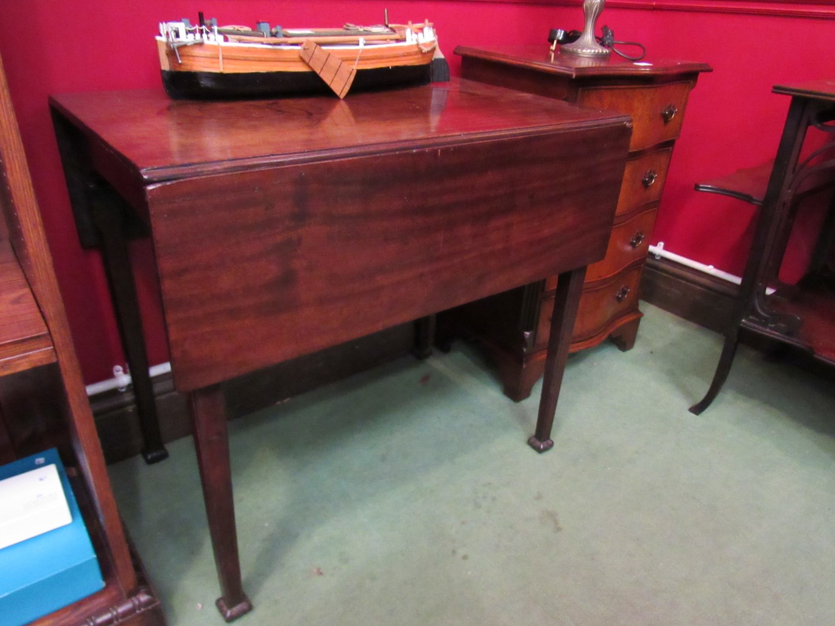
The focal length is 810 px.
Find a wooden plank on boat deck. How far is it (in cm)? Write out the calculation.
Position in the image: (329, 67)
Edges: (302, 45), (350, 87)
Apparent span = √((350 - 302)² + (87 - 45)²) = 64 px
Real span ≈ 10.2 cm
Distance from the camera = focal length × real span / apparent span = 810 × 10.2 / 64 = 129.1 cm
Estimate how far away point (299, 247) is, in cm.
105.8
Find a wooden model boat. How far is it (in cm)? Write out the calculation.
Position in the image: (294, 58)
Edges: (161, 61), (441, 56)
Apparent span = √((441 - 161)² + (61 - 56)²) = 280 px
Real span ≈ 44.0 cm
Distance from the camera = focal length × real span / apparent span = 810 × 44.0 / 280 = 127.3 cm
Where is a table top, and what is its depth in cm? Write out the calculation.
Position in the image: (301, 125)
Edges: (67, 117), (622, 117)
Apparent span = 622 - 67 = 555 px
Real span ≈ 79.2 cm
Distance from the camera = focal length × real span / apparent span = 810 × 79.2 / 555 = 115.6 cm
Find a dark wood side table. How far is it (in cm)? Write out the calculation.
Position in the image: (634, 215)
Edges: (526, 396), (618, 58)
Apparent span = √((618 - 526)² + (396 - 58)²) = 350 px
Real span ≈ 75.0 cm
Distance from the camera = focal length × real span / apparent span = 810 × 75.0 / 350 = 173.6 cm
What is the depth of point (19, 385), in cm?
135.3
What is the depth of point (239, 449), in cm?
162.8
